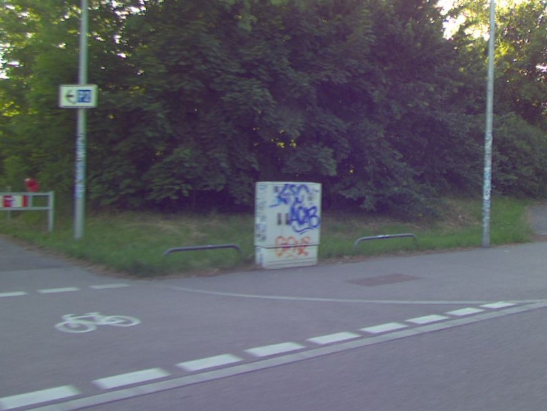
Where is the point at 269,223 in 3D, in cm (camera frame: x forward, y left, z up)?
(1090, 6, -30)

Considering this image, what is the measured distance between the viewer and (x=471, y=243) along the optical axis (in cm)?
1454

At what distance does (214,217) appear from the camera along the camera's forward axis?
609 inches

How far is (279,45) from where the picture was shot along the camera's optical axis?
633 inches

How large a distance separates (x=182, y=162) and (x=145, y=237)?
6.78 feet

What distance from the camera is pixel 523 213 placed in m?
21.1

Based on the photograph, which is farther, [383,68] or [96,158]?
[383,68]

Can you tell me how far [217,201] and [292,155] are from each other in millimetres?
2560

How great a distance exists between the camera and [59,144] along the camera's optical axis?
16395mm

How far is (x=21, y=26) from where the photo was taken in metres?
20.1

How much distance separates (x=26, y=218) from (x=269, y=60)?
778 centimetres

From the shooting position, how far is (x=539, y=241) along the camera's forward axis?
15319 millimetres

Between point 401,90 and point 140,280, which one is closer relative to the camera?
point 140,280

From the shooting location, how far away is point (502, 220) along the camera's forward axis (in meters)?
18.9

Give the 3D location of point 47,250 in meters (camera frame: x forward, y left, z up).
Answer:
(12.58, 4.23, -0.81)

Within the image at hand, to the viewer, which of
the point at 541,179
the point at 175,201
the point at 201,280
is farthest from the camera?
the point at 541,179

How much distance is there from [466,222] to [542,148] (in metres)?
11.1

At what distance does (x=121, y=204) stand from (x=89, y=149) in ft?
6.10

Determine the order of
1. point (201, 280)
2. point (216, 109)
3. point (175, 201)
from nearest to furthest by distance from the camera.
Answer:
point (201, 280) < point (216, 109) < point (175, 201)

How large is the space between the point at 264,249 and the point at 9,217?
10309 millimetres

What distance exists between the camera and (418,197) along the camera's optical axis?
743 inches

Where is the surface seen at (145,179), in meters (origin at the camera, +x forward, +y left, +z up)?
(15.90, 3.10, 0.62)

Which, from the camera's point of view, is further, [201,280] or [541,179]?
[541,179]
